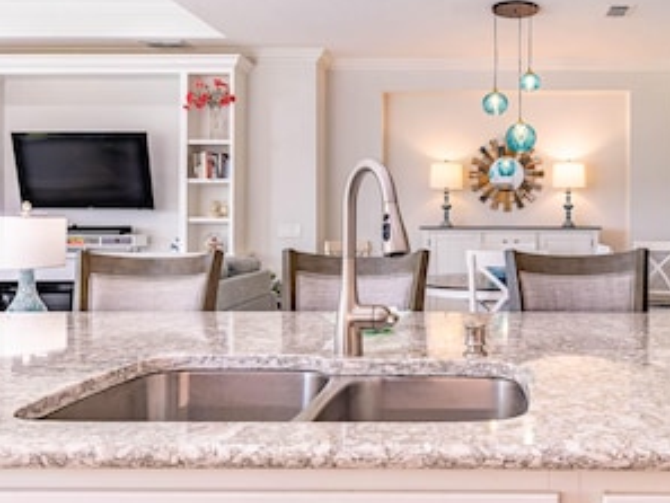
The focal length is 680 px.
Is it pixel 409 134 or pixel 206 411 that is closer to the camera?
pixel 206 411

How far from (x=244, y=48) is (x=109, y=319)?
14.4 ft

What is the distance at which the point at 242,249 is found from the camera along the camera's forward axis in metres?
6.19

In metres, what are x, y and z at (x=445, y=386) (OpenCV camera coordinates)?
(0.22, 0.27, 1.34)

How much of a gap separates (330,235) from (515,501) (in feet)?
19.0

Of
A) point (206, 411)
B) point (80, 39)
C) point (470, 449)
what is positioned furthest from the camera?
point (80, 39)

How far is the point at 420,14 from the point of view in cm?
479

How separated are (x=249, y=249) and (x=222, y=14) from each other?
2.06m

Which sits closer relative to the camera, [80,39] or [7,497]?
[7,497]

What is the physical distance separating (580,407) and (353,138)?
18.4 ft

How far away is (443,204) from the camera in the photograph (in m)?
6.44

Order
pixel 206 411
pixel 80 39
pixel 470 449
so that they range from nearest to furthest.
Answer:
1. pixel 470 449
2. pixel 206 411
3. pixel 80 39

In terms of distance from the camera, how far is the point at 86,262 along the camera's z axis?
2450 mm

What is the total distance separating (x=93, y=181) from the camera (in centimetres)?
655

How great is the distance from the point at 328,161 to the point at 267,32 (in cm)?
138

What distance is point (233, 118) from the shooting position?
19.6 feet

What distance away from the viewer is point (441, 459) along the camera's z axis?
2.77 feet

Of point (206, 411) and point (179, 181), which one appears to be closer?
point (206, 411)

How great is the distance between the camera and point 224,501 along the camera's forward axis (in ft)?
3.03

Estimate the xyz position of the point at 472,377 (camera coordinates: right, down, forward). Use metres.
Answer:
(0.27, 0.25, 1.33)

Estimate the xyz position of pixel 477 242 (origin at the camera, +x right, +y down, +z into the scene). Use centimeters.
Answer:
(132, -8, 616)

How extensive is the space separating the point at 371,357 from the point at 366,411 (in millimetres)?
107

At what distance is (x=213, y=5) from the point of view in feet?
15.9
